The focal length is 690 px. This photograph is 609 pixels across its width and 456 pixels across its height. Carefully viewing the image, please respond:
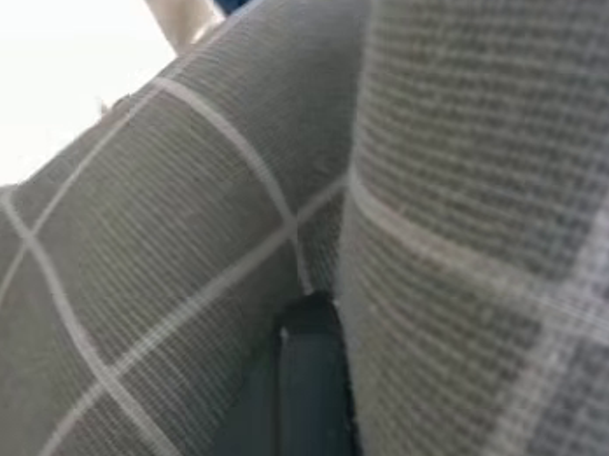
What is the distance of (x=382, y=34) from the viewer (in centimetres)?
6.6

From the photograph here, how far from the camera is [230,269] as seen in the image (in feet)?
0.31

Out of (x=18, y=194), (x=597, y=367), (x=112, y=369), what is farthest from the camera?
(x=18, y=194)

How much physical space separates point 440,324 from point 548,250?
10mm

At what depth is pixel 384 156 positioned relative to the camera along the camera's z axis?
0.06 metres

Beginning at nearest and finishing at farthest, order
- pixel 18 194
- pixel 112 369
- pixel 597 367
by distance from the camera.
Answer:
1. pixel 597 367
2. pixel 112 369
3. pixel 18 194

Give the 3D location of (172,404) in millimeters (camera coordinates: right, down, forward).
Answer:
(-16, 22, 84)

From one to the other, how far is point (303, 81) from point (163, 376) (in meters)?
0.05

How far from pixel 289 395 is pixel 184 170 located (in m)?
0.04

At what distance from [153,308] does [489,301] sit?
0.05m

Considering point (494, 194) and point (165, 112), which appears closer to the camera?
point (494, 194)

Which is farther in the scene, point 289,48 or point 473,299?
point 289,48

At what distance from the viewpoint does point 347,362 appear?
0.07 meters

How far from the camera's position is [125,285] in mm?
94

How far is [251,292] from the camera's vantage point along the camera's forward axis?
0.09 m

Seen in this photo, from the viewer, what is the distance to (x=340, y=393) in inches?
2.73

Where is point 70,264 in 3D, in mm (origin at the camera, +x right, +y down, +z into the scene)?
(-34, 5, 101)

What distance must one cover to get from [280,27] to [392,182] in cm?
5.8

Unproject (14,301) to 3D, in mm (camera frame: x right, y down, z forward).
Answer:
(-46, 12, 109)

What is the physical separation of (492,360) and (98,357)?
5.5 centimetres

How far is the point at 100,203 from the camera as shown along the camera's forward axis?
0.340 feet

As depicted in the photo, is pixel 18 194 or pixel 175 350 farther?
pixel 18 194

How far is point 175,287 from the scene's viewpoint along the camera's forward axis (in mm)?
92
